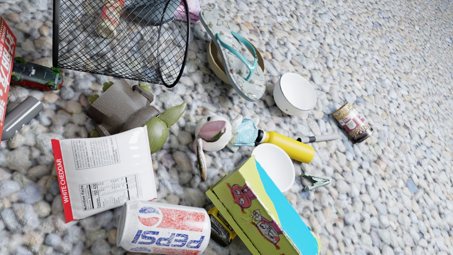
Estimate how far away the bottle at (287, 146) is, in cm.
74.9
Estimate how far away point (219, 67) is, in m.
0.77
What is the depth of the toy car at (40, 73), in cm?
56.5
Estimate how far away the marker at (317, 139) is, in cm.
83.5
